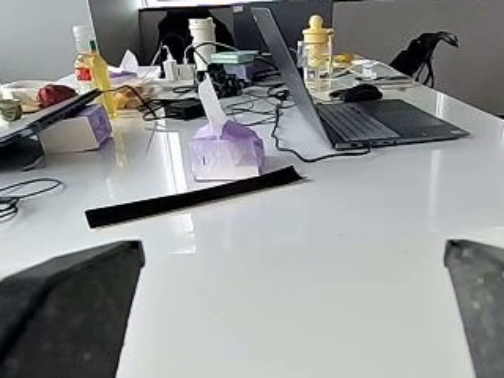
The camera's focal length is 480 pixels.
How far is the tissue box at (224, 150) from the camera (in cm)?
68.0
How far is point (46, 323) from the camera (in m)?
0.068
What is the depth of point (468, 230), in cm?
50.5
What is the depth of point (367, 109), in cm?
99.7
